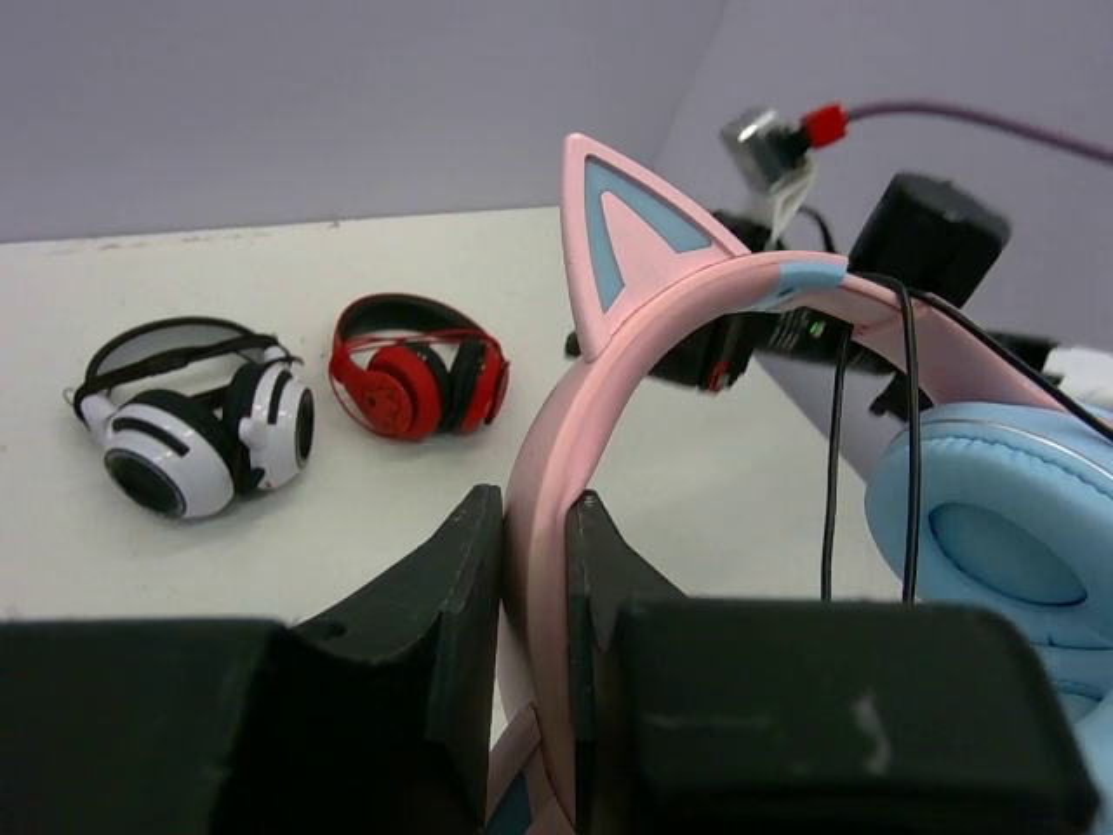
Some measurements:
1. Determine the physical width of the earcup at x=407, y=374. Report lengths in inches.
2.7 inches
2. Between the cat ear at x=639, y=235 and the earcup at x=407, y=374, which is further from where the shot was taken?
the earcup
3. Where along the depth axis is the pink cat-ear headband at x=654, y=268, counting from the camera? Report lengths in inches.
5.9 inches
